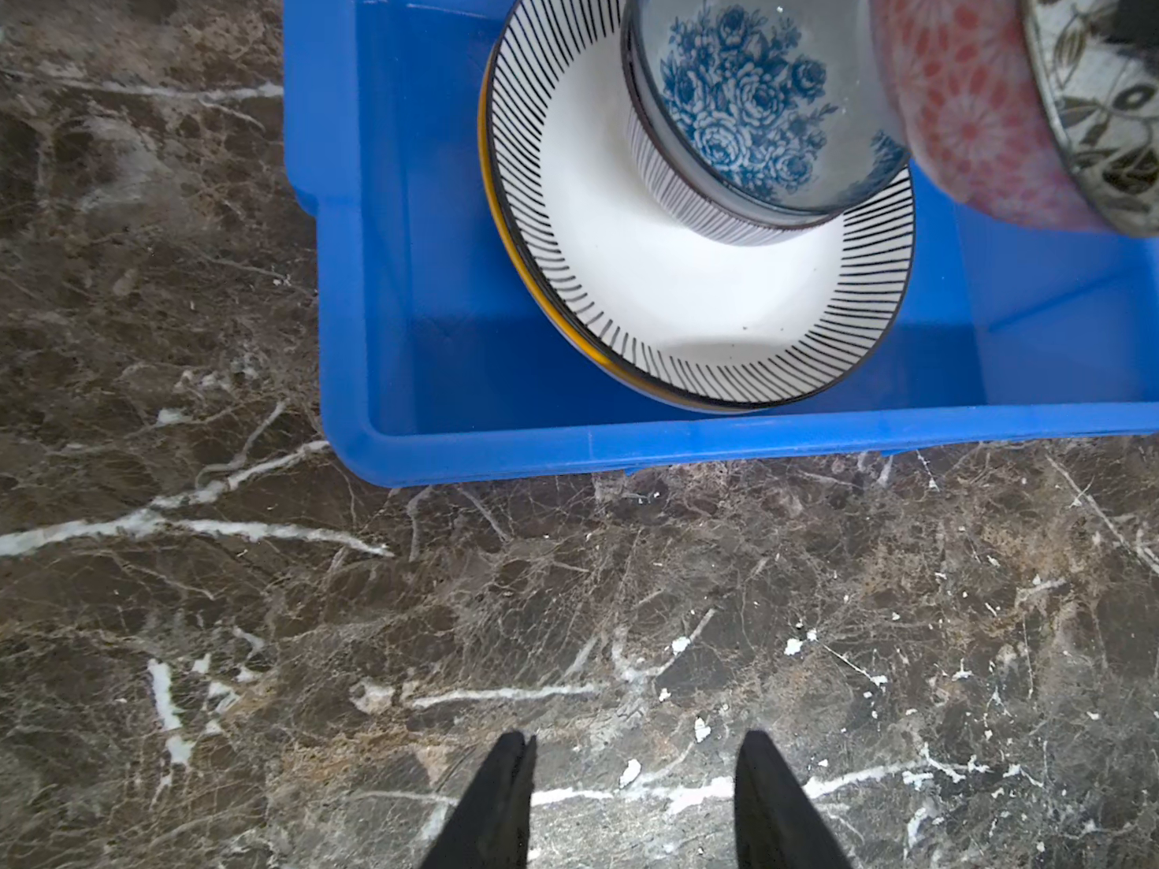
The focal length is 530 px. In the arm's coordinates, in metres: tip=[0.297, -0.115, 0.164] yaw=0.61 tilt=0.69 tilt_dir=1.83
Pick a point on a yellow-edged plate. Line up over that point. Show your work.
Yellow-edged plate: at (492, 196)
Where the gripper would land: (533, 646)
Offset right in the picture ≈ -0.027 m
Offset up in the picture ≈ 0.163 m
Picture right, in the arm's axes = (cos(yaw), sin(yaw)) = (cos(0.61), sin(0.61)) = (0.820, 0.573)
Picture up, in the arm's axes = (-sin(yaw), cos(yaw)) = (-0.573, 0.820)
Move = offset right · picture right + offset up · picture up = -0.027 · (0.820, 0.573) + 0.163 · (-0.573, 0.820) = (-0.116, 0.118) m
Goal = tip + move = (0.297, -0.115) + (-0.116, 0.118) = (0.181, 0.003) m
Length of the move = √((-0.116)² + 0.118²) = 0.165 m
Lined up to begin with (within 0.02 m)? 0.165 ≥ 0.02, so no
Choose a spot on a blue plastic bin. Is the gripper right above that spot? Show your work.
Blue plastic bin: at (700, 448)
Where the gripper would land: (533, 646)
Offset right in the picture ≈ 0.040 m
Offset up in the picture ≈ 0.068 m
Picture right, in the arm's axes = (cos(yaw), sin(yaw)) = (cos(0.61), sin(0.61)) = (0.820, 0.573)
Picture up, in the arm's axes = (-sin(yaw), cos(yaw)) = (-0.573, 0.820)
Move = offset right · picture right + offset up · picture up = 0.040 · (0.820, 0.573) + 0.068 · (-0.573, 0.820) = (-0.006, 0.079) m
Goal = tip + move = (0.297, -0.115) + (-0.006, 0.079) = (0.291, -0.036) m
Length of the move = √((-0.006)² + 0.079²) = 0.079 m
Lined up (within 0.02 m)? 0.079 ≥ 0.02, so no
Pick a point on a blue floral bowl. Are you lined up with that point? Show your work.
Blue floral bowl: at (750, 105)
Where the gripper would land: (533, 646)
Offset right in the picture ≈ 0.079 m
Offset up in the picture ≈ 0.217 m
Picture right, in the arm's axes = (cos(yaw), sin(yaw)) = (cos(0.61), sin(0.61)) = (0.820, 0.573)
Picture up, in the arm's axes = (-sin(yaw), cos(yaw)) = (-0.573, 0.820)
Move = offset right · picture right + offset up · picture up = 0.079 · (0.820, 0.573) + 0.217 · (-0.573, 0.820) = (-0.060, 0.223) m
Goal = tip + move = (0.297, -0.115) + (-0.060, 0.223) = (0.237, 0.108) m
Length of the move = √((-0.060)² + 0.223²) = 0.231 m
Lined up (within 0.02 m)? 0.231 ≥ 0.02, so no
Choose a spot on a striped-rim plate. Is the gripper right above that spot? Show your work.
Striped-rim plate: at (700, 318)
Where the gripper would land: (533, 646)
Offset right in the picture ≈ 0.069 m
Offset up in the picture ≈ 0.141 m
Picture right, in the arm's axes = (cos(yaw), sin(yaw)) = (cos(0.61), sin(0.61)) = (0.820, 0.573)
Picture up, in the arm's axes = (-sin(yaw), cos(yaw)) = (-0.573, 0.820)
Move = offset right · picture right + offset up · picture up = 0.069 · (0.820, 0.573) + 0.141 · (-0.573, 0.820) = (-0.024, 0.155) m
Goal = tip + move = (0.297, -0.115) + (-0.024, 0.155) = (0.273, 0.040) m
Length of the move = √((-0.024)² + 0.155²) = 0.157 m
Lined up (within 0.02 m)? 0.157 ≥ 0.02, so no
